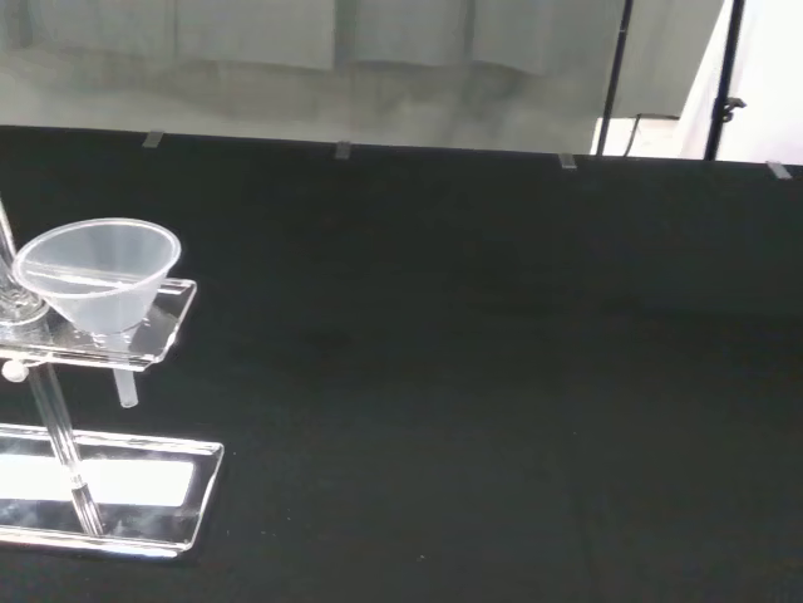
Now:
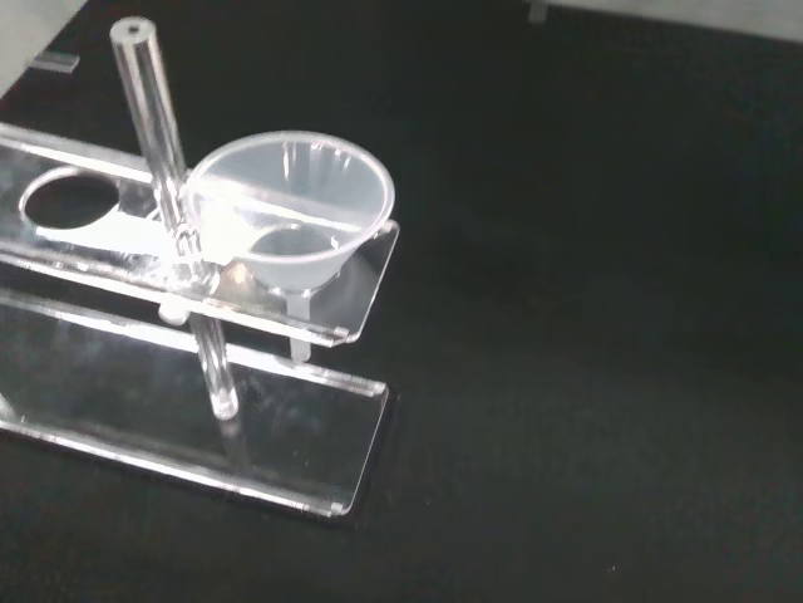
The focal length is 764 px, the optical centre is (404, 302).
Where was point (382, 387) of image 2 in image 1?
[218, 446]
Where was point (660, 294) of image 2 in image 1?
[449, 346]
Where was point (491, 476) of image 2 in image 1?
[315, 501]
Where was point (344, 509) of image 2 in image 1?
[187, 547]
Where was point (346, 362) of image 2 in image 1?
[186, 432]
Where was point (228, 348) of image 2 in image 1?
[76, 432]
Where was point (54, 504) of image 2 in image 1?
out of view
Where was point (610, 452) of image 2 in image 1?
[414, 468]
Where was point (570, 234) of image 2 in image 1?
[375, 311]
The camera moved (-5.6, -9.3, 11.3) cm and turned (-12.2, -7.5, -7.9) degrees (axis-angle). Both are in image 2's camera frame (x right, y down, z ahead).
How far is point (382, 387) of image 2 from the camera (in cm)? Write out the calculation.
Same point in image 1: (218, 446)
Lens distortion: small
With the camera's turn undone = (218, 446) rotated by (12.2, 7.5, 7.9) degrees = (317, 261)
Parallax in y = 261 − 387 = -126 px
Pixels from centre = 261 − 302 = -41 px
Depth = (focal length × move down − pixels from centre × move ahead) / parallax = (764 × (-9.3) − (-41) × 11.3) / (-126) = (-7105.2 − (-463.3)) / (-126) = -6641.9 / (-126) = 52.7 cm
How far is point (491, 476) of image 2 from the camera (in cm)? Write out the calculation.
Same point in image 1: (315, 501)
Lens distortion: small
With the camera's turn undone = (315, 501) rotated by (12.2, 7.5, 7.9) degrees = (402, 327)
Parallax in y = 327 − 476 = -149 px
Pixels from centre = 327 − 302 = 25 px
Depth = (focal length × move down − pixels from centre × move ahead) / parallax = (764 × (-9.3) − 25 × 11.3) / (-149) = (-7105.2 − 282.5) / (-149) = -7387.7 / (-149) = 49.6 cm
